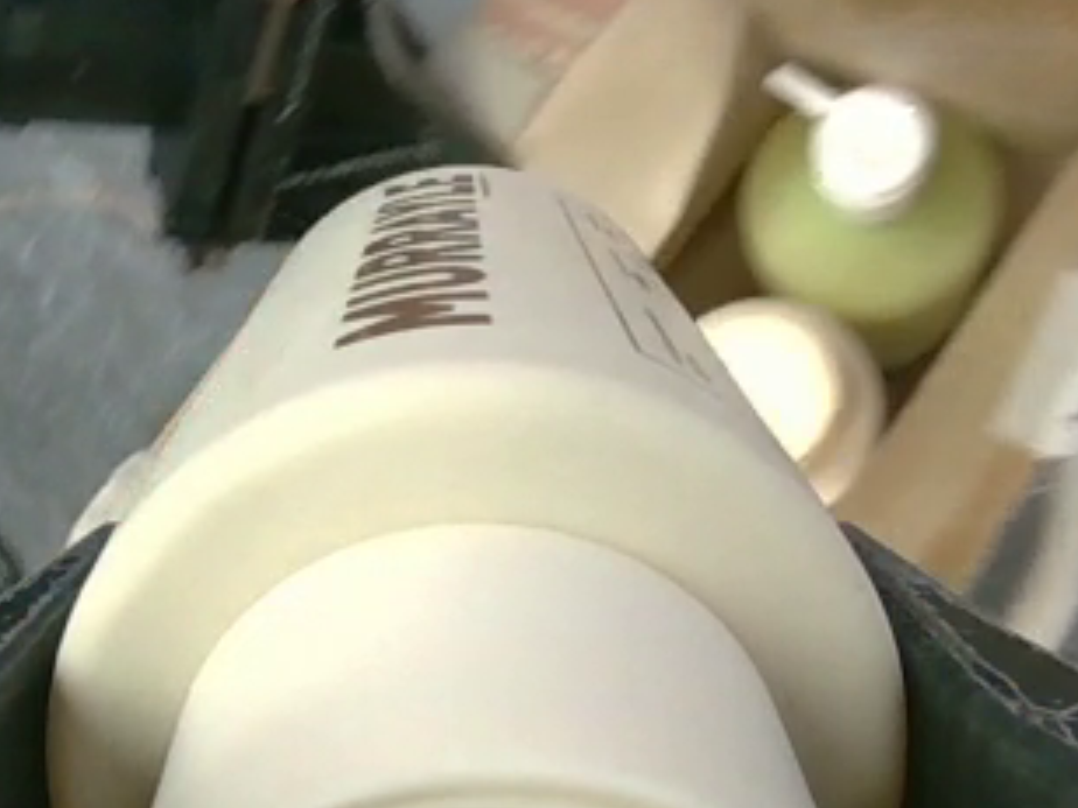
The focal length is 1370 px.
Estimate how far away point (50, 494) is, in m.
0.60
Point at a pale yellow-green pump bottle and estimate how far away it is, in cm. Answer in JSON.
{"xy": [869, 201], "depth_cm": 37.3}
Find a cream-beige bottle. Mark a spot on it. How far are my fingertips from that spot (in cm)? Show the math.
Where the fingertips would meet: at (483, 568), depth: about 14.9 cm
Cream-beige bottle: at (481, 715), depth: about 8.3 cm
Ahead = object depth - fingertip depth = 8.3 - 14.9 = -6.6 cm
Right of the fingertips: about 0.1 cm
Down from the fingertips: about 0.1 cm
Straight-line distance = sqrt(ahead^2 + right^2 + down^2) = sqrt((-6.6)^2 + 0.1^2 + 0.1^2) = 6.6 cm
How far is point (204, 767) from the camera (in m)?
0.09
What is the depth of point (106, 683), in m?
0.11
